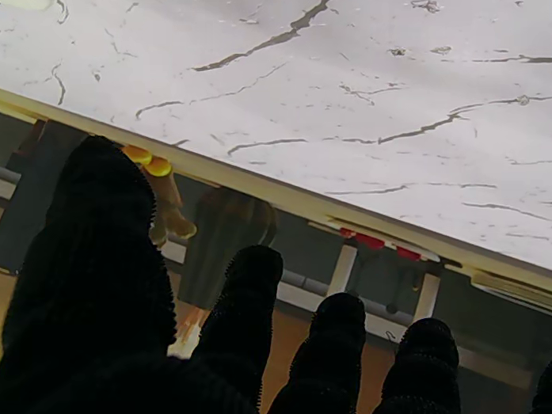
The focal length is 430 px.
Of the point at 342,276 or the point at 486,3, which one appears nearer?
the point at 486,3

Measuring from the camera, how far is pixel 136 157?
71.3 cm

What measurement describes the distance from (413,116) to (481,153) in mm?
43

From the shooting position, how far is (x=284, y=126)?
28.0cm

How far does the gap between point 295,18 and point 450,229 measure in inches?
9.56

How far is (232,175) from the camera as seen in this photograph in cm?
67.7

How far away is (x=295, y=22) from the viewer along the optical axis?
17.1cm

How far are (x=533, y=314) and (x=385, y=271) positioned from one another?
0.225 meters

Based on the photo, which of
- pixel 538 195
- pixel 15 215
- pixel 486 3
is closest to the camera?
pixel 486 3

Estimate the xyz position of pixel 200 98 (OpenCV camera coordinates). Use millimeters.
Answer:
(-50, -73, 291)

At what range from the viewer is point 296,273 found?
0.650m

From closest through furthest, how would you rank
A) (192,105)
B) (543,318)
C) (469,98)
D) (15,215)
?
1. (469,98)
2. (192,105)
3. (543,318)
4. (15,215)

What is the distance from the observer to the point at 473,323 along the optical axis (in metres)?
0.616

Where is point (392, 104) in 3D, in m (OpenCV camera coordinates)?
(0.056, -0.049, 0.201)

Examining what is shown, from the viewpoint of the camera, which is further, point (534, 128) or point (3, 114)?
point (3, 114)

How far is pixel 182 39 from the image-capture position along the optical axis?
8.78 inches

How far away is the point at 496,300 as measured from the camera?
2.030ft

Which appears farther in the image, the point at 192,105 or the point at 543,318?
the point at 543,318

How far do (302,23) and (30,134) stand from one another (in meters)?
0.732

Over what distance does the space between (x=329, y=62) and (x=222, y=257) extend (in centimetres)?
51.4

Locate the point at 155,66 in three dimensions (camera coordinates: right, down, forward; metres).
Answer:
(-0.073, -0.086, 0.269)

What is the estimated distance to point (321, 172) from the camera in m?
0.339

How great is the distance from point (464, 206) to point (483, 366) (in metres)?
0.429
